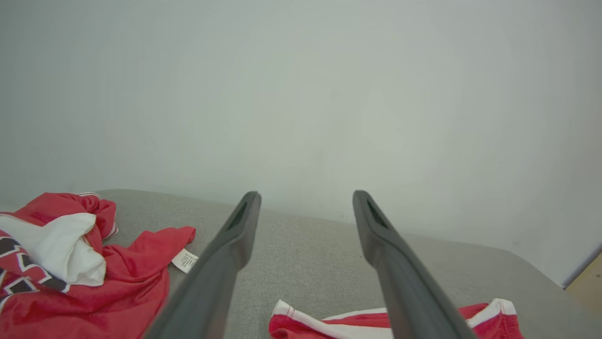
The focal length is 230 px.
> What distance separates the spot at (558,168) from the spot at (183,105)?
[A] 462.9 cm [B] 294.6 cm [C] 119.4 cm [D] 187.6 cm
[C] 119.4 cm
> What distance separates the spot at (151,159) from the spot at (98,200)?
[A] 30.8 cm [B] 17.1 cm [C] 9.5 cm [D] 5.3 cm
[A] 30.8 cm
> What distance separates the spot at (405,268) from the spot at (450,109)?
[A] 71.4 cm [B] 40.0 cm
[A] 71.4 cm
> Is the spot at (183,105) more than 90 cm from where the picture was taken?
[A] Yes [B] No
[B] No
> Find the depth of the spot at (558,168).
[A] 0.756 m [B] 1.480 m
[A] 0.756 m
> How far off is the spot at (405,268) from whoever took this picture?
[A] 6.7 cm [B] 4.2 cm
[A] 6.7 cm
